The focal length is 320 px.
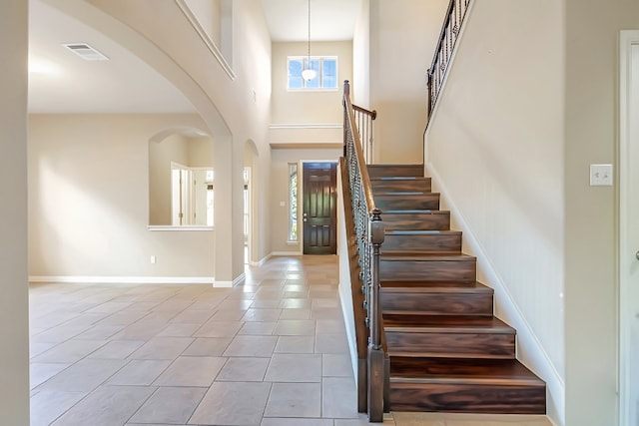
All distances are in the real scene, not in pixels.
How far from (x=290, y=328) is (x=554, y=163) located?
8.57ft

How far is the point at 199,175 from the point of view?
340 inches

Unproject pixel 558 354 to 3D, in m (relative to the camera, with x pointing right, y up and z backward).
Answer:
(1.33, -0.79, -1.80)

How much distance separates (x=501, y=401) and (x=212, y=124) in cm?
445

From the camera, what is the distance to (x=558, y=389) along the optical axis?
1.80 metres

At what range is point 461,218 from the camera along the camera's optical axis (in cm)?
313

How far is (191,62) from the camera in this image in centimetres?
343

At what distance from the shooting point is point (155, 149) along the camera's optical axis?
5.86 meters

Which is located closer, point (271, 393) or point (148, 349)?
point (271, 393)

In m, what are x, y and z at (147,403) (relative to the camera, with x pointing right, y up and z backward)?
(-1.08, -1.20, -2.03)

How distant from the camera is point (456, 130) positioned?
3.23m

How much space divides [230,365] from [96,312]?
2.39 meters

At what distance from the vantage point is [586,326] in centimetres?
175

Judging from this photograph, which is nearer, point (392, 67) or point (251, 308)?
point (251, 308)

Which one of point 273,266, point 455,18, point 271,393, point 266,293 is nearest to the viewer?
point 271,393

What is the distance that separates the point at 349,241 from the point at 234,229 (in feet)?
8.91

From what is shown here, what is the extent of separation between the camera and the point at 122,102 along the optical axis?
187 inches

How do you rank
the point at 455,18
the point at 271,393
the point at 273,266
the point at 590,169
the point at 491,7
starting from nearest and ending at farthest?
the point at 590,169 → the point at 271,393 → the point at 491,7 → the point at 455,18 → the point at 273,266

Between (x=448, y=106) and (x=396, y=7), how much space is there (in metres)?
2.71

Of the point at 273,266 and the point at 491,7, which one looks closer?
the point at 491,7

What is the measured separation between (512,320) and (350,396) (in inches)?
48.0

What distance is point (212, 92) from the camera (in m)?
4.10

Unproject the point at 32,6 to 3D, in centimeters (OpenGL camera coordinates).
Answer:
(-223, 161, -252)
